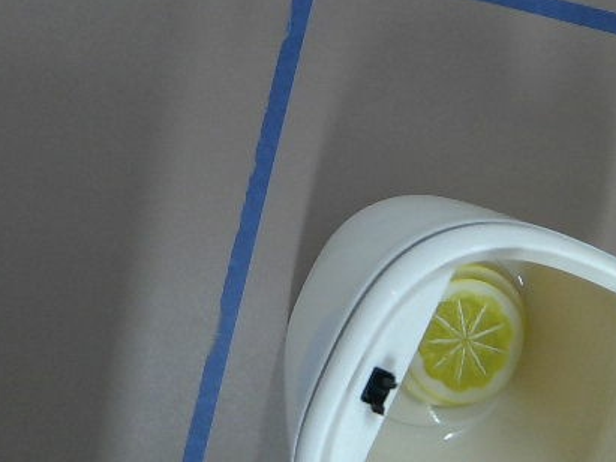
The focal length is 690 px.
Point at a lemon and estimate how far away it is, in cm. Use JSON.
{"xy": [469, 336], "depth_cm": 33.8}
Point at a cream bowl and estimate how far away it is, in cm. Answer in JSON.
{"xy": [585, 363], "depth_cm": 30.8}
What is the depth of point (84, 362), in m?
0.347
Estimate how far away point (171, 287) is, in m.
0.347
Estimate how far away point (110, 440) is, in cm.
34.9
